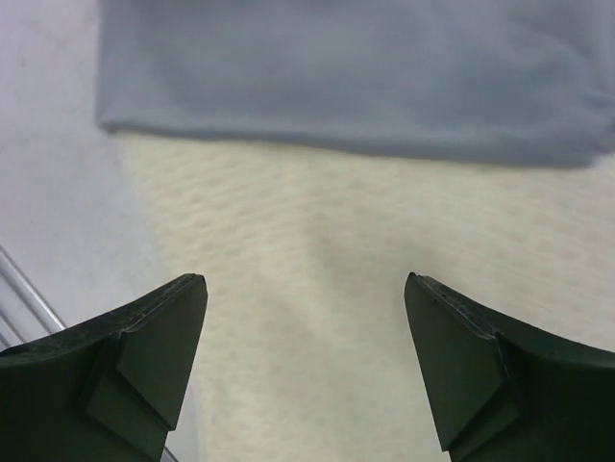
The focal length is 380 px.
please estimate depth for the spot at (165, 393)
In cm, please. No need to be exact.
11
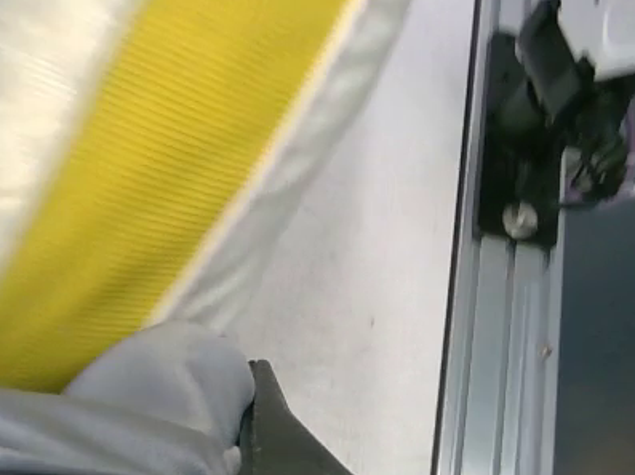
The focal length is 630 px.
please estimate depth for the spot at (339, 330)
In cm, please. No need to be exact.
47
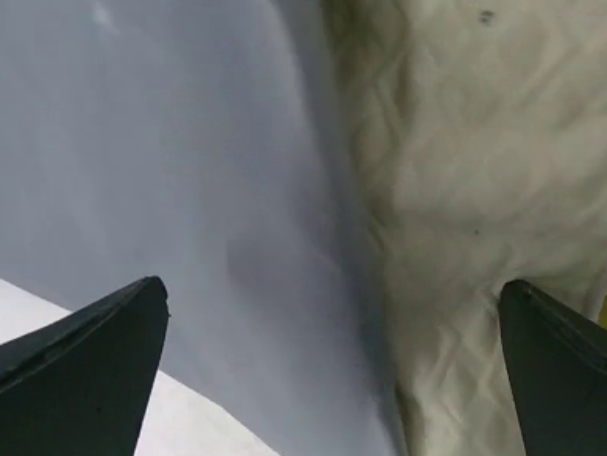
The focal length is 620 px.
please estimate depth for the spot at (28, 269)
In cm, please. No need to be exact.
33
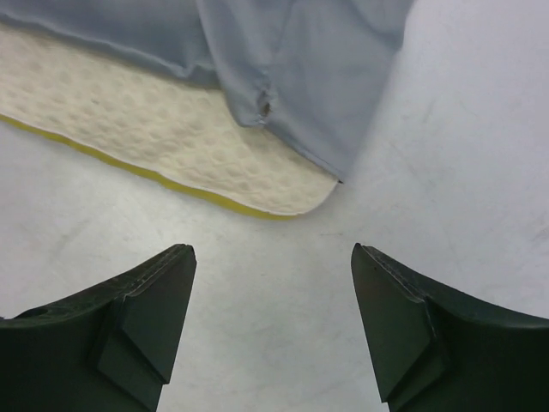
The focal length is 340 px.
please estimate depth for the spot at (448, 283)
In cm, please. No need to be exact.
33
